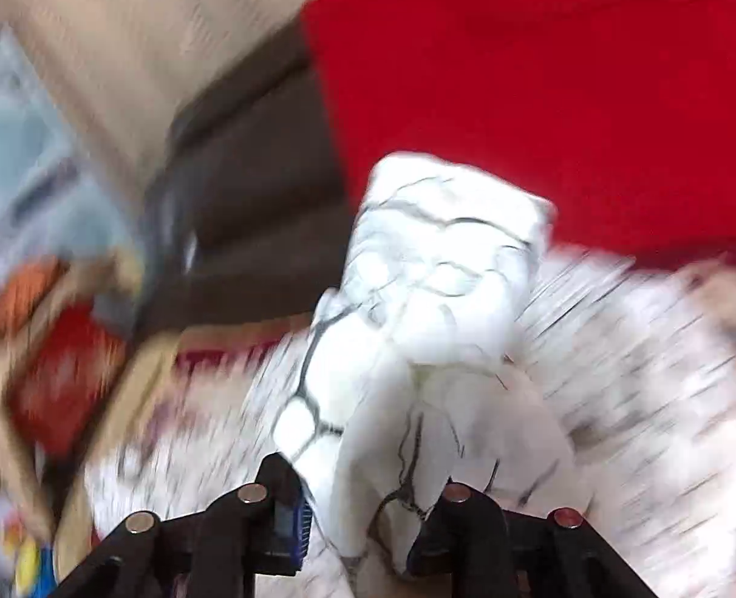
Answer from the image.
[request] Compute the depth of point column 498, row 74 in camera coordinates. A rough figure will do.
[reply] Roughly 380 mm
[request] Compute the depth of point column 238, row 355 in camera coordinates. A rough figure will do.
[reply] Roughly 569 mm
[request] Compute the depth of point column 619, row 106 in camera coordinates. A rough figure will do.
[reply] Roughly 315 mm
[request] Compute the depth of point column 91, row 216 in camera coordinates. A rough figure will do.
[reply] Roughly 976 mm
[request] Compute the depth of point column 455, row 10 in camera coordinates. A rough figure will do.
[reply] Roughly 386 mm
